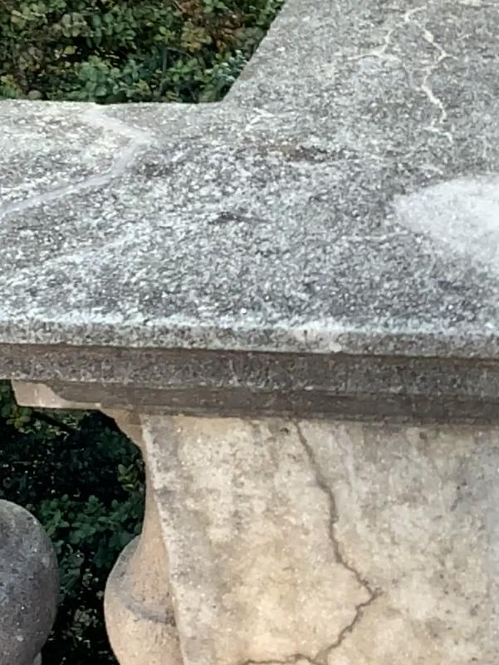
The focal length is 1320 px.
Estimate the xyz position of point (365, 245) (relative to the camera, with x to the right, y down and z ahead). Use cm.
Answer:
(8, -6, 95)

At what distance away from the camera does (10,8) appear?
273 cm

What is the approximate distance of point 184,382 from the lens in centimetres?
100

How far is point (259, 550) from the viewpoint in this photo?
1.18 m

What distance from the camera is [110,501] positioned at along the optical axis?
2288 millimetres

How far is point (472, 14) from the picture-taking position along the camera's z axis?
1.33 meters

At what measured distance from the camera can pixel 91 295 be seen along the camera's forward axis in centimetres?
95

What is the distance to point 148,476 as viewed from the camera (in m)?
1.18

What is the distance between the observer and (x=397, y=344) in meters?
0.89

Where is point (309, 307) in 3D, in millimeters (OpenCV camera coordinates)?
(41, -17, 904)

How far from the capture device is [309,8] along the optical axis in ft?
4.64
